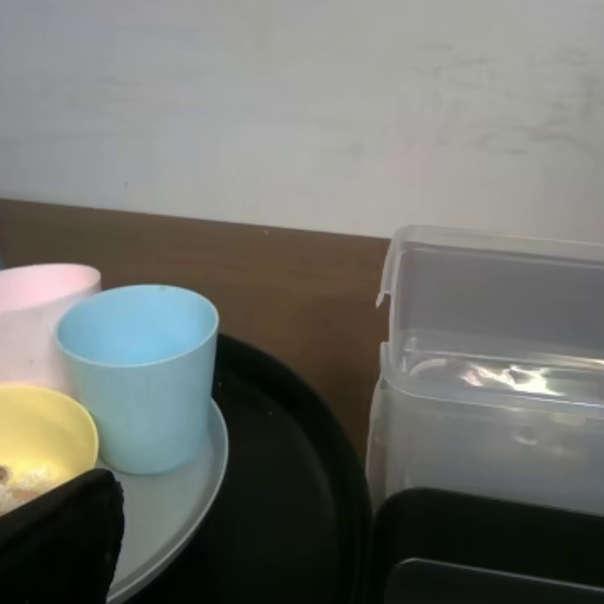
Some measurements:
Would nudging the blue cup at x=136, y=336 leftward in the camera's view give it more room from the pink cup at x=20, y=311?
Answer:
no
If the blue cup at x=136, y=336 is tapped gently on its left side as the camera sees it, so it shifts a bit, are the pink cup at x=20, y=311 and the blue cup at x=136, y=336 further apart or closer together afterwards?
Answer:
further apart
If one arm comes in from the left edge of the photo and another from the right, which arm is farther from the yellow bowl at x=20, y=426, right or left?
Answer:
right
